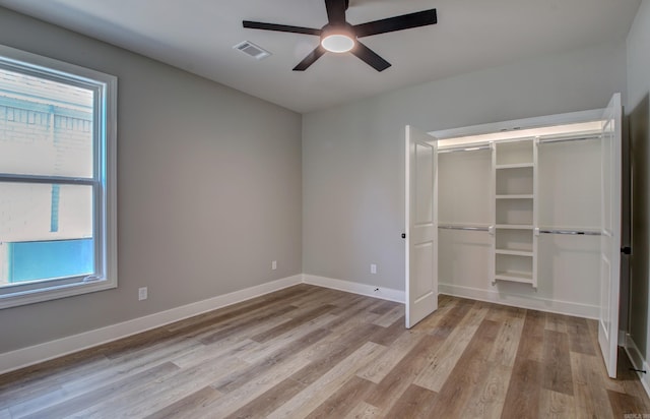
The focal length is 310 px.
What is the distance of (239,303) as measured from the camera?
413 cm

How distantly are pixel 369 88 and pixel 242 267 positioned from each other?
296cm

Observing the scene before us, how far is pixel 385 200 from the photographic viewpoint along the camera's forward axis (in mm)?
4398

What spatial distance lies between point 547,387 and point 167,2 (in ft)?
13.1

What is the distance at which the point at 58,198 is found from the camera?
2779mm

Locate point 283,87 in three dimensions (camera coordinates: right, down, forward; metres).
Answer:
(-0.54, -1.59, 4.11)

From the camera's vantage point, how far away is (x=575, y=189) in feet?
12.1

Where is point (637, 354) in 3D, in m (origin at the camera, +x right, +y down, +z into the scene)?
(2.48, 1.15, 2.49)

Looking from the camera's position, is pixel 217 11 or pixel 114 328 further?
pixel 114 328

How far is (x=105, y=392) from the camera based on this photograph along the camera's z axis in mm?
2195

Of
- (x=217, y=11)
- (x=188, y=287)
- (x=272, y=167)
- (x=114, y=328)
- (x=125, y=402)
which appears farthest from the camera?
(x=272, y=167)

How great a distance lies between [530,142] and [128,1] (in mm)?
4463

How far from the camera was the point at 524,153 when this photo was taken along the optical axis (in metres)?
4.03

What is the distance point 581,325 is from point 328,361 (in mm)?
2807

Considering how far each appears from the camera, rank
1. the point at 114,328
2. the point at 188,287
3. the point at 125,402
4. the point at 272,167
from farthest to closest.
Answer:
the point at 272,167 > the point at 188,287 > the point at 114,328 > the point at 125,402

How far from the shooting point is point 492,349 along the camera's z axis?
2838mm

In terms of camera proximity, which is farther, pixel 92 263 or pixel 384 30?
pixel 92 263

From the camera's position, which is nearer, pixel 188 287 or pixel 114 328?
pixel 114 328

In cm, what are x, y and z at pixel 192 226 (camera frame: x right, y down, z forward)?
(-156, 20, 369)

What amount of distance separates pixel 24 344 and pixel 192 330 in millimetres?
1290

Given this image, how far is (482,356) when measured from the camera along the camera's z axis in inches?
106

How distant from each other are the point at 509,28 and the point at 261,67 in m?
2.46

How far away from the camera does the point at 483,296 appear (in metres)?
4.22
